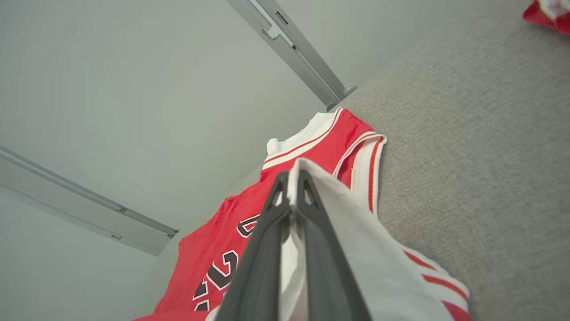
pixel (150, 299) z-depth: 0.43 meters.
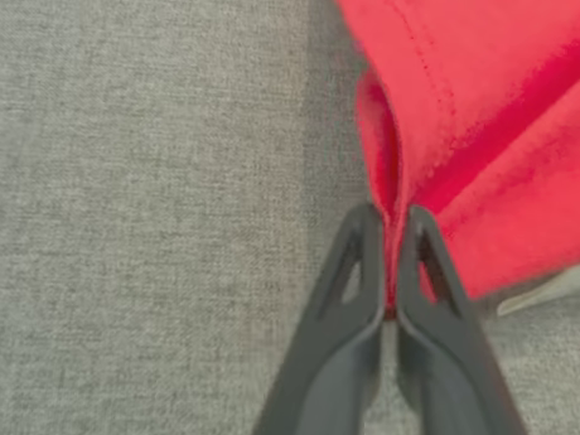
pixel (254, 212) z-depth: 0.17 meters.
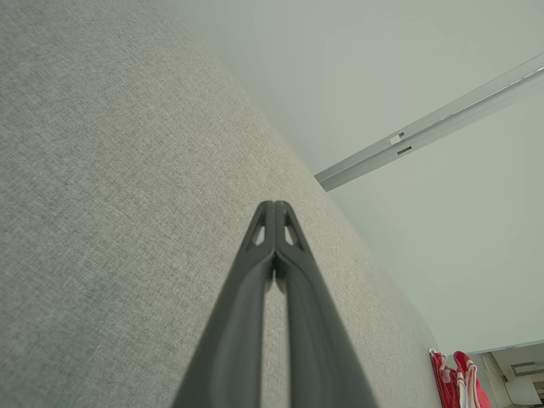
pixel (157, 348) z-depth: 0.15 meters.
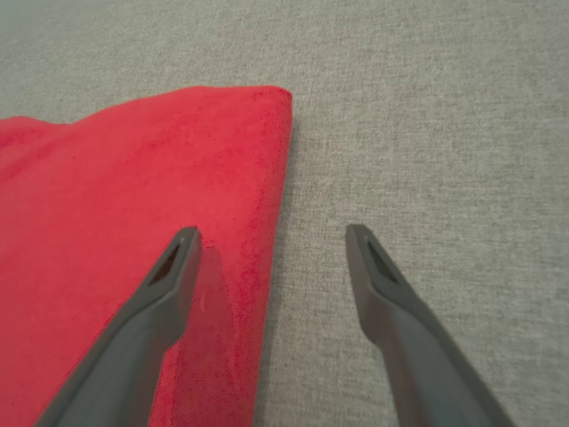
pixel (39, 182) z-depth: 0.15 meters.
